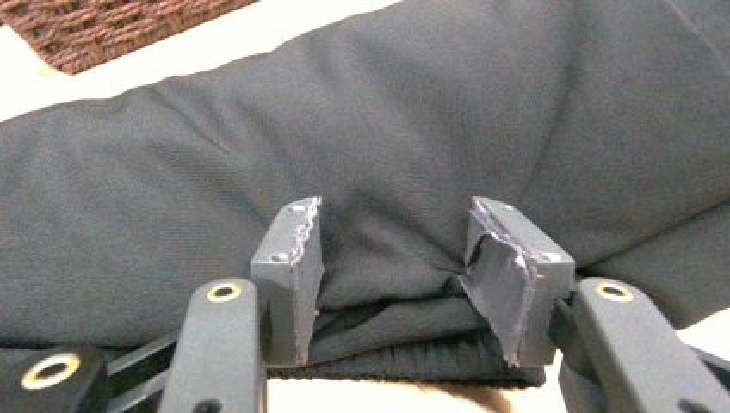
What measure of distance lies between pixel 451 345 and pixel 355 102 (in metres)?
0.09

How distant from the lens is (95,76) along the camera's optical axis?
0.26 meters

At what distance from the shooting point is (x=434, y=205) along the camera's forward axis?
0.11 m

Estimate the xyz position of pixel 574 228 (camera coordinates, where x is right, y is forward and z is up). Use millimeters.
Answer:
(64, 113, -6)

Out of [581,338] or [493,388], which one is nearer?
[581,338]

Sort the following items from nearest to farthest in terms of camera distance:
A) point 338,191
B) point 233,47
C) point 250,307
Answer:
point 250,307, point 338,191, point 233,47

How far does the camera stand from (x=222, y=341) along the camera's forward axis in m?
0.06

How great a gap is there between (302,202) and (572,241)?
0.08m

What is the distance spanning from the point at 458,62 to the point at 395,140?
0.03 meters

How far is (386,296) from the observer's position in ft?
0.35

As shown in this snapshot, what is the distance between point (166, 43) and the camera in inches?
10.56

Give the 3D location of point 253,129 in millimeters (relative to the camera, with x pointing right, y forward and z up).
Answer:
(-36, 121, 25)

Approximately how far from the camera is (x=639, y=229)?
113 mm

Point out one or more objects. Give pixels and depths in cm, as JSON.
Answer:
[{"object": "brown woven basket", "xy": [112, 26], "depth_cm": 27.3}]

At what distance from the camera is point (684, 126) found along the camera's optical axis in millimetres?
122

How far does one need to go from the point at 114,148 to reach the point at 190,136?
28 millimetres

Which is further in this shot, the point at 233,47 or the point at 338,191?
the point at 233,47

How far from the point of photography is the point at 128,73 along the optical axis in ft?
0.83
